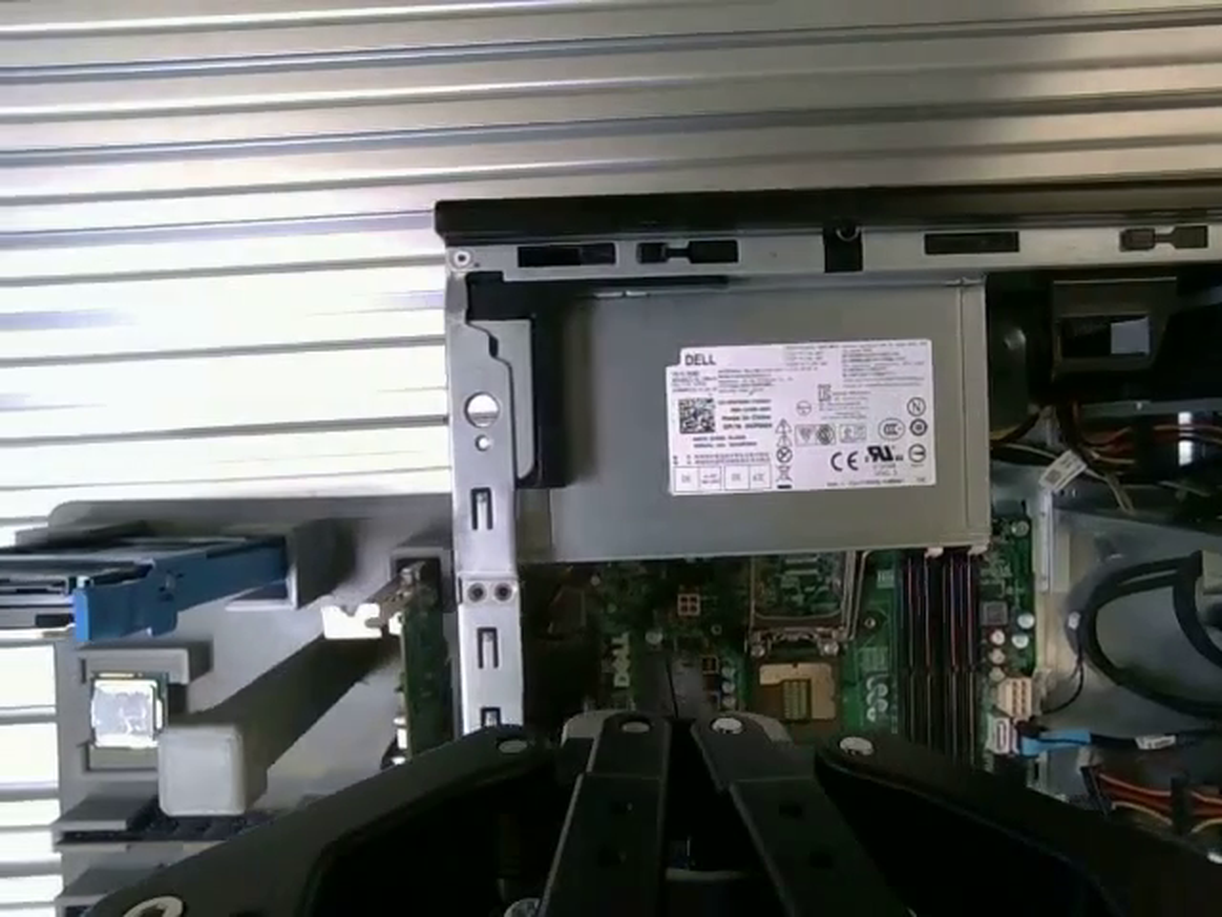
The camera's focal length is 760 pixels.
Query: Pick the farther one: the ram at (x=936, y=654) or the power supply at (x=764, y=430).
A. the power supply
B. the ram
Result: B.
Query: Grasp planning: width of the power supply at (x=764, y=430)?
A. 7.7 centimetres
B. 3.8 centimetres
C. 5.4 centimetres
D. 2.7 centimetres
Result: A.
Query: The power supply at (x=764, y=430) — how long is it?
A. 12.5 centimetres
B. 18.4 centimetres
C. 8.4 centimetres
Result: A.
